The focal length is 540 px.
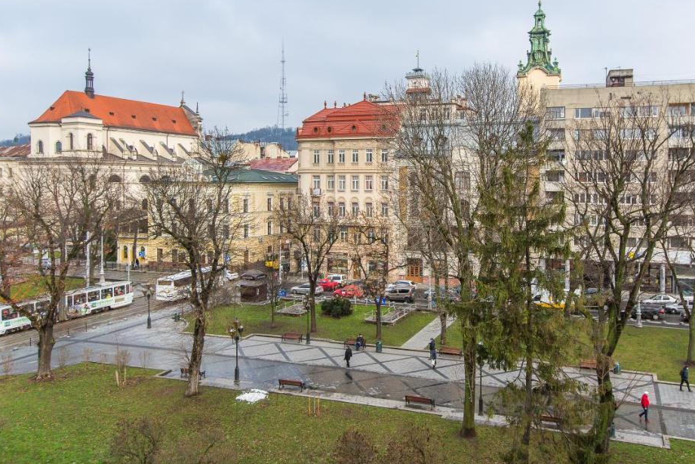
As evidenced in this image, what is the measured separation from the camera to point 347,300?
37190mm

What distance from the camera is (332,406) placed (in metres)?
20.9

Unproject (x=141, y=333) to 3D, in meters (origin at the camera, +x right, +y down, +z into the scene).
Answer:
(-12.36, 6.09, 34.03)

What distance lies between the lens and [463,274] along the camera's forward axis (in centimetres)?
1594

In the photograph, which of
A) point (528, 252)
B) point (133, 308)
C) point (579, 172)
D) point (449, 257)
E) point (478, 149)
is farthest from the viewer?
point (133, 308)

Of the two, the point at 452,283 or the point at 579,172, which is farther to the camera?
the point at 452,283

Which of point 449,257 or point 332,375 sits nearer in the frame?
point 332,375

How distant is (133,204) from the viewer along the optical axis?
59090 mm

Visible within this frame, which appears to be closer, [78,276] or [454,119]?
[454,119]

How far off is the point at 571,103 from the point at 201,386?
35548 mm

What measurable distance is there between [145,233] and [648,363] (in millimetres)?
50044

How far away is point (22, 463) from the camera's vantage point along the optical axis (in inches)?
674

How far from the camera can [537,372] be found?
11009mm

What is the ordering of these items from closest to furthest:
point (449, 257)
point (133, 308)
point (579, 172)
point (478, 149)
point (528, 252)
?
point (528, 252), point (478, 149), point (579, 172), point (449, 257), point (133, 308)

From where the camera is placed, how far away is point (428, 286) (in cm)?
4395

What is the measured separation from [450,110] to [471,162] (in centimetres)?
849

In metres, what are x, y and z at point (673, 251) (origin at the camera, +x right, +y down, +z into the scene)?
(26.53, 1.58, 41.97)

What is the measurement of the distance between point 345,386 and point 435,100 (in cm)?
1316

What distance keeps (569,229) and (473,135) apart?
46.7 ft

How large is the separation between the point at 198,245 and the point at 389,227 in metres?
18.1

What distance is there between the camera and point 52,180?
45078 millimetres

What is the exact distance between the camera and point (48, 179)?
171 ft

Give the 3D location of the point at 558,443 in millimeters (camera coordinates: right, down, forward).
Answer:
(4359, 4350, 11021)
